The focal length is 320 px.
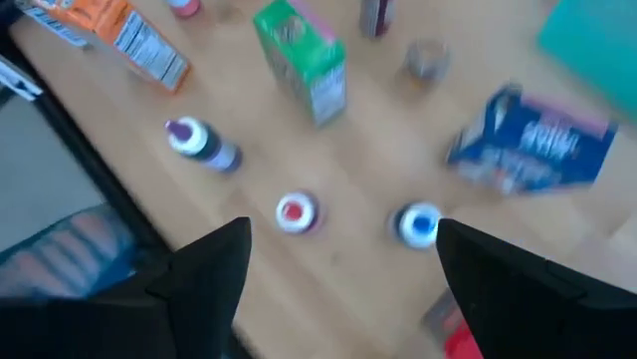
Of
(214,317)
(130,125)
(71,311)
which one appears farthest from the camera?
(130,125)

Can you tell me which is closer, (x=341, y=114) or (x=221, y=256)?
(x=221, y=256)

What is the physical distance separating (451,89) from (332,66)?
0.168 m

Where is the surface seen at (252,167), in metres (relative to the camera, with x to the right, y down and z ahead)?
(-0.071, -0.011, 0.356)

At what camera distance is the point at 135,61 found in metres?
0.304

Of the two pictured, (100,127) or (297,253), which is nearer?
(297,253)

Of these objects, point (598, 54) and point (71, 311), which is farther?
point (598, 54)

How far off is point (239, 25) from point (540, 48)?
0.335m

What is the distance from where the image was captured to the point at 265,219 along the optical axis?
0.346m

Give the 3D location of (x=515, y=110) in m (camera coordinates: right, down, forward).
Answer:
(0.129, -0.044, 0.210)

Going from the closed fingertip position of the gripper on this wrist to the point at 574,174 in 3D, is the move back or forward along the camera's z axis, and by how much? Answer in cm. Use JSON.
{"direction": "forward", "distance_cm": 9.8}

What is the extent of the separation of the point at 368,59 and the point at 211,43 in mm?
187

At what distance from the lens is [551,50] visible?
328 millimetres

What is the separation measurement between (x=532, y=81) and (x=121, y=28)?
401mm

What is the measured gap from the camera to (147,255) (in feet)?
1.145

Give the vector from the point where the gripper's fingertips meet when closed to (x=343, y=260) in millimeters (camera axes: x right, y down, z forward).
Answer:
(17, 66, 221)

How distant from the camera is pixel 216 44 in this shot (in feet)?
1.256

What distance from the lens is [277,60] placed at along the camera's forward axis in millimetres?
274

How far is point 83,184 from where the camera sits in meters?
0.374

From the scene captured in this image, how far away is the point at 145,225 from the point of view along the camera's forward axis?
357 millimetres

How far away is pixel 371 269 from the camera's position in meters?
0.326

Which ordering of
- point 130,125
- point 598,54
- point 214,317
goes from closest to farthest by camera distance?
point 214,317
point 598,54
point 130,125

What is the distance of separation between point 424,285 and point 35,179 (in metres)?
0.459

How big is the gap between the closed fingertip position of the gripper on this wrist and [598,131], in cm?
19.8

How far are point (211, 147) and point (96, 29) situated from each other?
0.423 feet

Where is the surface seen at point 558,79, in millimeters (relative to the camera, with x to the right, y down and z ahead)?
(253, -102, 336)

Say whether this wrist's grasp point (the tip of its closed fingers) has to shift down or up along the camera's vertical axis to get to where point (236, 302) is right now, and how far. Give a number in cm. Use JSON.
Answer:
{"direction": "down", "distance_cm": 1.8}
